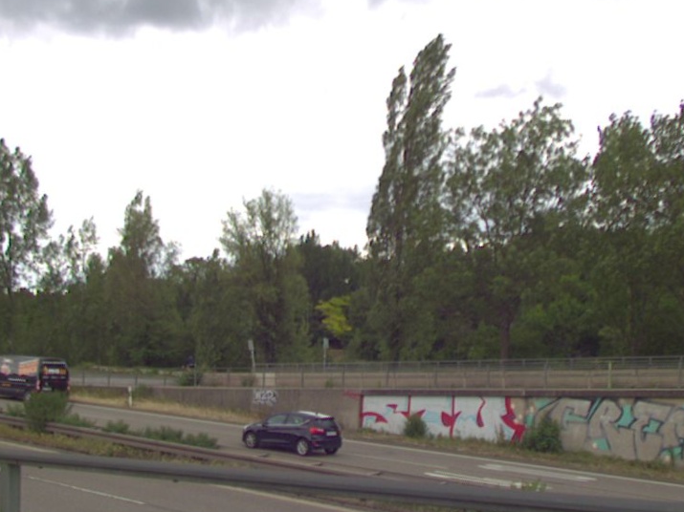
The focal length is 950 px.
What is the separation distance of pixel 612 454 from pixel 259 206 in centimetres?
3614

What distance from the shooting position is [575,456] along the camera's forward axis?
35.2 metres

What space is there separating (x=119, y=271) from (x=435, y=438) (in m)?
40.3

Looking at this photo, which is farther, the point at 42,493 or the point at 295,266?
the point at 295,266

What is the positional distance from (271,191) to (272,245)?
3.52 meters

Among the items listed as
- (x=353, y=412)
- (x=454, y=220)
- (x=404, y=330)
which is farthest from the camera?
(x=404, y=330)

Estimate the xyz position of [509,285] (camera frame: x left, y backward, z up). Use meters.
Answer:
(-7.46, -43.46, -1.32)

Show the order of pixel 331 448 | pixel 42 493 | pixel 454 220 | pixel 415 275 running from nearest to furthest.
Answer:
pixel 42 493 < pixel 331 448 < pixel 454 220 < pixel 415 275

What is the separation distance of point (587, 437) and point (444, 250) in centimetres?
1627

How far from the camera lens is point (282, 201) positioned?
215 ft

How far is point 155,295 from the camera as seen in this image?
78216mm

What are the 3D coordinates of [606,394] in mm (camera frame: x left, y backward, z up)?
(-9528, -34717, -4879)

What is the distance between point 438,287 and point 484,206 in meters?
5.07

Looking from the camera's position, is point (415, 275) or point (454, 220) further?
point (415, 275)

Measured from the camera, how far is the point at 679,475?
32.0m

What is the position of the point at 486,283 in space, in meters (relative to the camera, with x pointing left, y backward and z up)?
(-7.03, -47.61, -1.35)

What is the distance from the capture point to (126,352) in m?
78.6

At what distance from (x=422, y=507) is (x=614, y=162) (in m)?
25.2

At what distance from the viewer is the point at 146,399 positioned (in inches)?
2008

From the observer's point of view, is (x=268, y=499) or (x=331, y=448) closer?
(x=268, y=499)

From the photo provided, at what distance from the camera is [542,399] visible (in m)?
36.4

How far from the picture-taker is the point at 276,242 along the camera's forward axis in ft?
212

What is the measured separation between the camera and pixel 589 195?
4237cm
